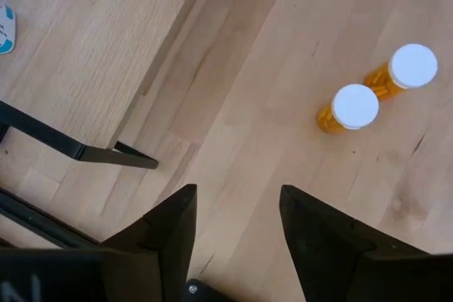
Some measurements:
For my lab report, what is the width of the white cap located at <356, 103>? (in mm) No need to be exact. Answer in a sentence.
The physical width of the white cap located at <356, 103> comes out to 44 mm.
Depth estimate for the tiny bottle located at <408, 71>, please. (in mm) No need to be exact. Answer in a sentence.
Relative to the camera, the tiny bottle located at <408, 71> sits at a depth of 268 mm.
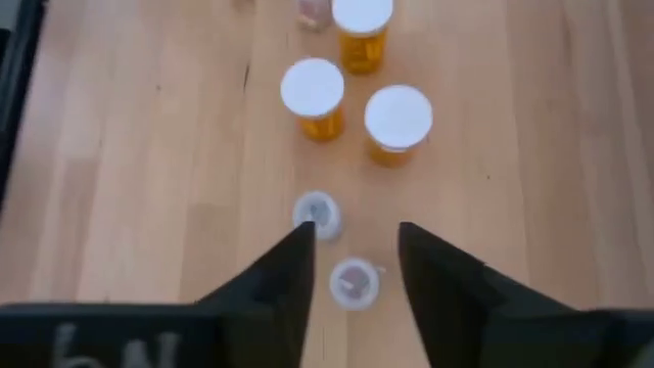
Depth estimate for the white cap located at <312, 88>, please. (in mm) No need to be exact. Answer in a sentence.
Relative to the camera, the white cap located at <312, 88> sits at a depth of 235 mm.
